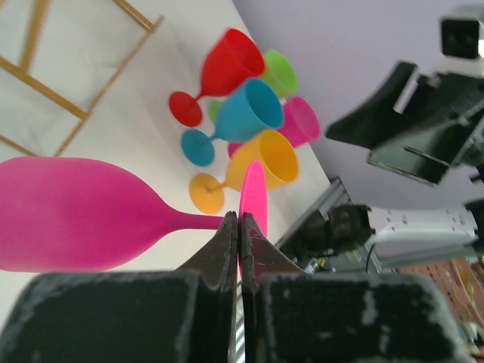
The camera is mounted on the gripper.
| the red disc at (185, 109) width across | 5 cm |
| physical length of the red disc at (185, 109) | 7 cm |
